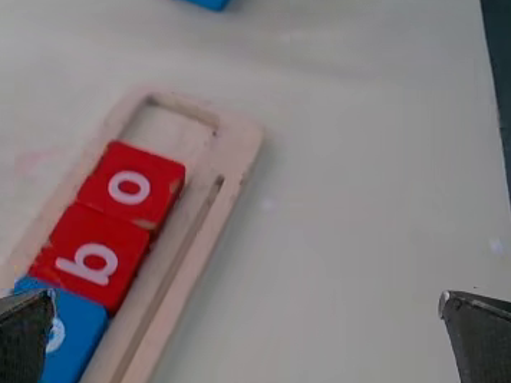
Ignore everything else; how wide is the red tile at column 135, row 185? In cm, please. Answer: 3.1
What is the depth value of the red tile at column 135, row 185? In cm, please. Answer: 20.1
